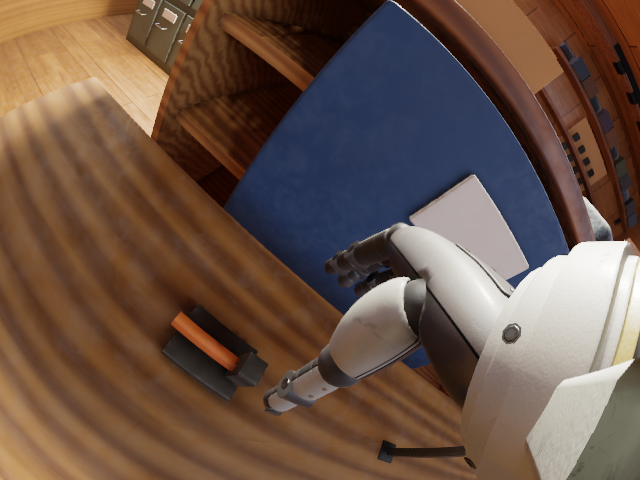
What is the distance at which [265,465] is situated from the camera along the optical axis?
9.64 inches

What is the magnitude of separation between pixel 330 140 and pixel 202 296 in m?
0.332

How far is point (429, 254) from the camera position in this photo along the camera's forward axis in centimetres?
8.0

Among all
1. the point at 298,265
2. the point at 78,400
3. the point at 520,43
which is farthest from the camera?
the point at 298,265

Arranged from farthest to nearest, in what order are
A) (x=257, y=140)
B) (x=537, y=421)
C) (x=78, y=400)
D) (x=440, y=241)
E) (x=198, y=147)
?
(x=198, y=147) → (x=257, y=140) → (x=78, y=400) → (x=440, y=241) → (x=537, y=421)

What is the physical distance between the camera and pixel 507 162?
344 millimetres

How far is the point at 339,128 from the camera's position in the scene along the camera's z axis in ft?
1.392

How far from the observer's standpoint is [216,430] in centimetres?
23.9

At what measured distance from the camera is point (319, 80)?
0.383 meters

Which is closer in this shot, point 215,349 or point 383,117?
point 215,349

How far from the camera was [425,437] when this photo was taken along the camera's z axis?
1.388 ft

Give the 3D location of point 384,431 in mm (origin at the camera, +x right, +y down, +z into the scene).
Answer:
(117, 349, 378)

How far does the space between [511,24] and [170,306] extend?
715mm

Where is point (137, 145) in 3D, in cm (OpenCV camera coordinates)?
(-31.0, -16.0, 34.9)

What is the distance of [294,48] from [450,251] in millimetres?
662

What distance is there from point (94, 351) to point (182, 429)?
0.134 m

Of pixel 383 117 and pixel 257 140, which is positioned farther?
pixel 257 140

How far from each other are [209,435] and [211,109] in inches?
32.98

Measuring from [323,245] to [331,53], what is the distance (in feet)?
2.189

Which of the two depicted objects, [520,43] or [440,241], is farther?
[520,43]

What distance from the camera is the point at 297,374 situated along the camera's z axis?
0.099 m

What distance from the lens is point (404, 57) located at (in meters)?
0.315

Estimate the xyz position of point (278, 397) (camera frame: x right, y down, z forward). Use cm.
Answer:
(-1.9, 7.1, 10.3)
